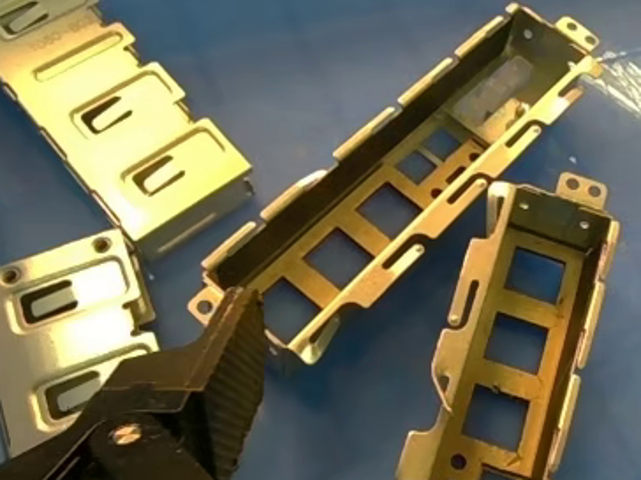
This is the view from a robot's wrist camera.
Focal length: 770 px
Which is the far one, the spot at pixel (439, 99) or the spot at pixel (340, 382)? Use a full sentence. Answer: In this photo, of the spot at pixel (439, 99) and the spot at pixel (340, 382), the more distant one is the spot at pixel (439, 99).
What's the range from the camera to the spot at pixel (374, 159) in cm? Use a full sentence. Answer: The photo places the spot at pixel (374, 159) at a depth of 22 cm.
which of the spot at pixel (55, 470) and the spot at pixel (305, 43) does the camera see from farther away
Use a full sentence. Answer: When the spot at pixel (55, 470) and the spot at pixel (305, 43) are compared by camera distance, the farther is the spot at pixel (305, 43).
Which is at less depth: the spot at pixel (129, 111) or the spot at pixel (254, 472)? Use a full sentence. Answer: When the spot at pixel (129, 111) and the spot at pixel (254, 472) are compared by distance to the camera, the closer is the spot at pixel (254, 472).
